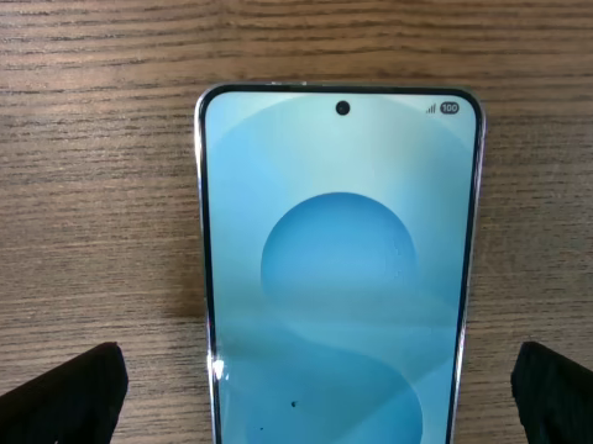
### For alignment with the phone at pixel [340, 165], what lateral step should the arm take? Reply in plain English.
The left/right gap between the gripper fingers and the phone measures 5 millimetres to the right.

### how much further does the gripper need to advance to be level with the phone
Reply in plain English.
Along the gripper's pointing direction, the phone lies ahead of the fingertips by 24 millimetres.

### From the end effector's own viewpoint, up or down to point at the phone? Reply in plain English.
In the wrist camera image, pointing straight at the phone requires the gripper to move up.

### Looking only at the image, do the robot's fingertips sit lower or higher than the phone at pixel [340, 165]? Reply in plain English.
In the image, the robot's fingertips appear lower than the phone at pixel [340, 165].

